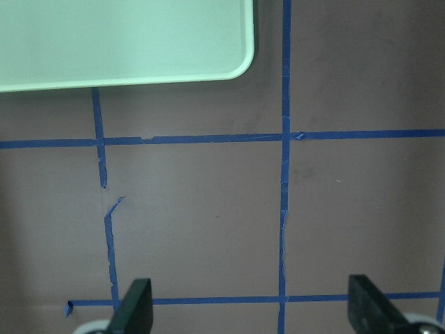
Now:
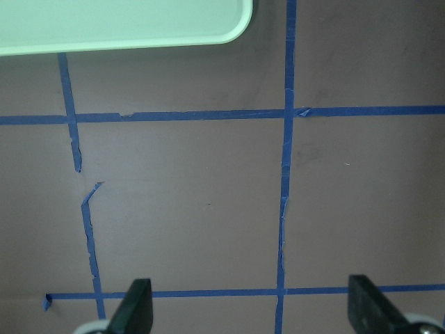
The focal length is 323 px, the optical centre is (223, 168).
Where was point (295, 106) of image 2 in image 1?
[291, 131]
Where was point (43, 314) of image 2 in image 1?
[64, 321]
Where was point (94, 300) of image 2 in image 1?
[111, 306]
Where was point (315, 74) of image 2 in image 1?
[307, 103]
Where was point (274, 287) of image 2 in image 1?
[277, 294]
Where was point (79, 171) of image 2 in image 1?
[104, 187]
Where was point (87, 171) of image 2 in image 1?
[111, 187]
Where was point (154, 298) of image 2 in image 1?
[166, 304]
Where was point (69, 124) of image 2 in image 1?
[98, 147]
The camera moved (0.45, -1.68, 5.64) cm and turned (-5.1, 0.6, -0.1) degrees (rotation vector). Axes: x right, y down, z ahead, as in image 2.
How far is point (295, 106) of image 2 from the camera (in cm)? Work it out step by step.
Same point in image 1: (291, 131)
Lens distortion: small
With the camera's turn undone = (291, 131) rotated by (5.1, -0.6, 0.1) degrees = (289, 102)
Disparity in x = 289 - 295 = -6 px, too small to triangulate
Depth ≈ 36.3 cm
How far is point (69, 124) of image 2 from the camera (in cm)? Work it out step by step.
Same point in image 1: (98, 147)
Lens distortion: small
With the camera's turn undone = (98, 147) rotated by (5.1, -0.6, 0.1) degrees = (93, 118)
Disparity in x = 93 - 69 = 24 px
Pixels from centre = 93 - 223 = -130 px
Depth = (focal length · move right - pixels from centre · move ahead) / disparity = (323 · 0.45 - (-130) · 5.64) / 24 = (145.35 - (-733.2)) / 24 = 878.55 / 24 = 36.6 cm
